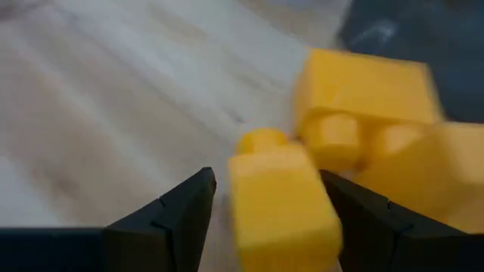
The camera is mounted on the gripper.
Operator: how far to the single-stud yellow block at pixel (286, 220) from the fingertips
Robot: My estimate: 35 millimetres.
